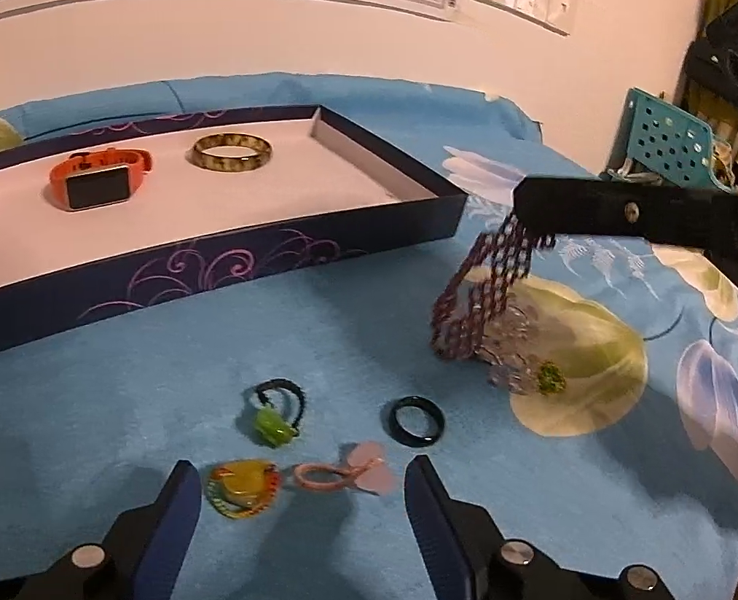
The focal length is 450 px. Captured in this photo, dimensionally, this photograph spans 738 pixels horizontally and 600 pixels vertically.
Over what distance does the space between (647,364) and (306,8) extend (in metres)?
0.43

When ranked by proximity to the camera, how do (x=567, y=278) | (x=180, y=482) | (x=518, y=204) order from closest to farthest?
1. (x=180, y=482)
2. (x=518, y=204)
3. (x=567, y=278)

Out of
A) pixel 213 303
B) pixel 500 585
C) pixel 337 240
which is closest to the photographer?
pixel 500 585

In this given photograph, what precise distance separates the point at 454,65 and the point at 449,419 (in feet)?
1.73

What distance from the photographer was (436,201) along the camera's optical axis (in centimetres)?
25.8

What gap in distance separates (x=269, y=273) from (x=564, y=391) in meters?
0.15

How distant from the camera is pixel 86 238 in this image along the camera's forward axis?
0.690 feet

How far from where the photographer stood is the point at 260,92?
1.320ft

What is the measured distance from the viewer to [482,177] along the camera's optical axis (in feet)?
1.31

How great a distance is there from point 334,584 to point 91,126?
1.271ft

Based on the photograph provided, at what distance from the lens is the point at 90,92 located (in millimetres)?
314

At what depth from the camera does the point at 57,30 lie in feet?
0.86

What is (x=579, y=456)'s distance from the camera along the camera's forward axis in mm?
170

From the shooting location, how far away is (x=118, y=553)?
6.6cm

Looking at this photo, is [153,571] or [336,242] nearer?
[153,571]

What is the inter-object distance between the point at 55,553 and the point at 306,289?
158 millimetres

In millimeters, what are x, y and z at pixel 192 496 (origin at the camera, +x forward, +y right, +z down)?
(100, -44, 50)

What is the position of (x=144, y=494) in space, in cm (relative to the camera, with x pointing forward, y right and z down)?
(11.7, -6.9, 6.0)

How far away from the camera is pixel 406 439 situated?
15.8 centimetres

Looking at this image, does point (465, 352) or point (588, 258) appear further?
point (588, 258)

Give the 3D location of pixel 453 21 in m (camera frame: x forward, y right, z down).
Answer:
(0.497, 0.122, -0.362)

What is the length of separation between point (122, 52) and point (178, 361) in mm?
325

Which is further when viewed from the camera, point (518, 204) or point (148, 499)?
point (518, 204)
